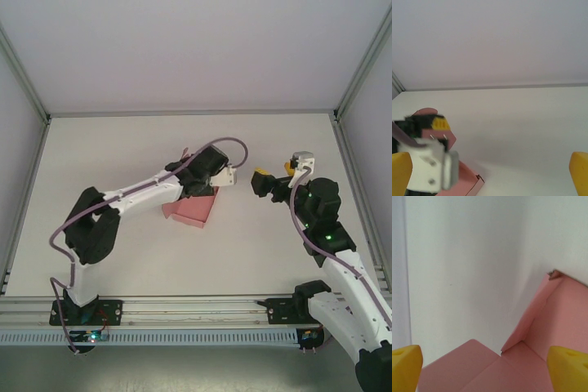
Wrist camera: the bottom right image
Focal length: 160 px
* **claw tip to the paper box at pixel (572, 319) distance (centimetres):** 11.5
